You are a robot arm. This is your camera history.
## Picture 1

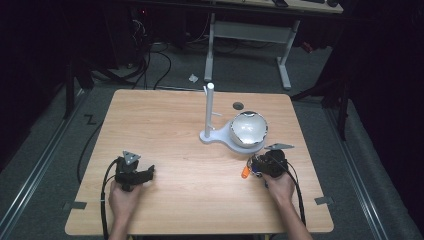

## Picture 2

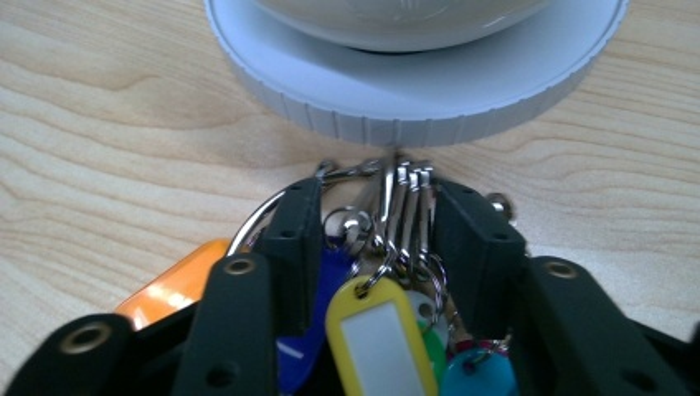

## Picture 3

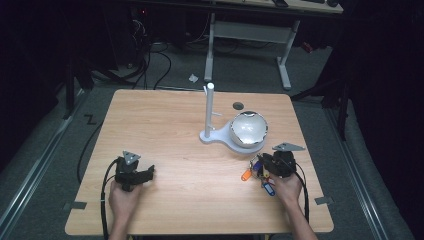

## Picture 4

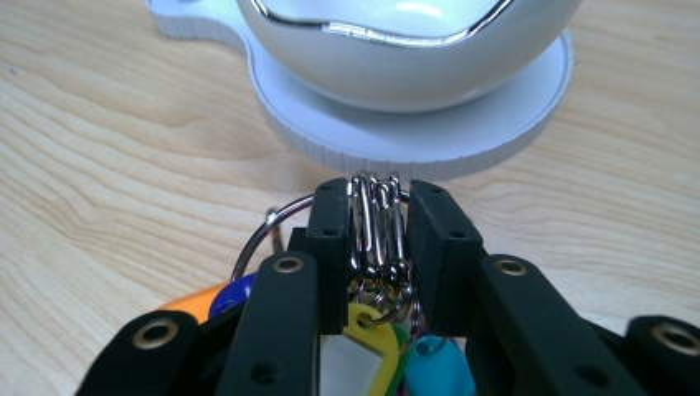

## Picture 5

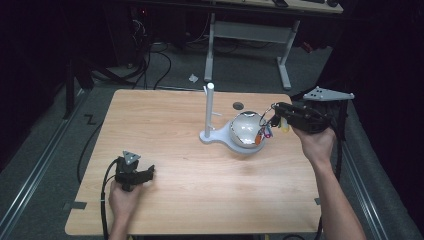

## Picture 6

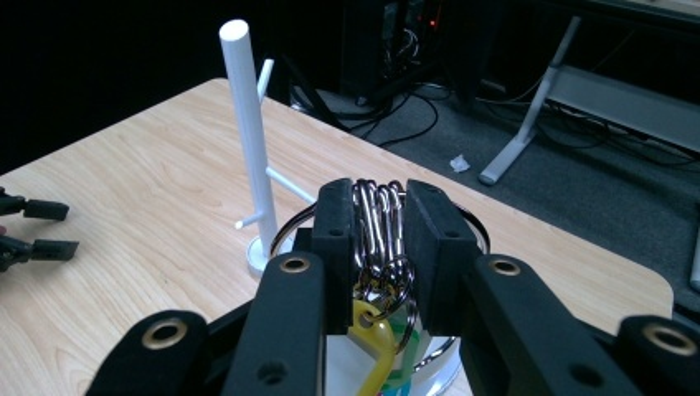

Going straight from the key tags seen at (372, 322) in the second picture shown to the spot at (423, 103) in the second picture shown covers 7.0 centimetres.
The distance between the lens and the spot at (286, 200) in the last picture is 48.8 centimetres.
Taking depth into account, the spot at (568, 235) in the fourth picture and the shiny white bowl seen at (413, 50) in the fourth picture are 10.1 centimetres apart.
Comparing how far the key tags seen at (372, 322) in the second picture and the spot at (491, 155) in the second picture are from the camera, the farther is the spot at (491, 155) in the second picture.
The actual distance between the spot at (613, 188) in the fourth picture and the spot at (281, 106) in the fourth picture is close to 15.4 centimetres.
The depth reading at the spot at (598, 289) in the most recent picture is 40.0 centimetres.
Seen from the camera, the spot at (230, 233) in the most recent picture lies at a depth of 44.5 centimetres.
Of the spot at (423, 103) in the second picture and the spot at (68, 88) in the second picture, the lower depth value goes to the spot at (423, 103) in the second picture.
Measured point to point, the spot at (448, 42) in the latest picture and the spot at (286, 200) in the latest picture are 163.8 centimetres apart.
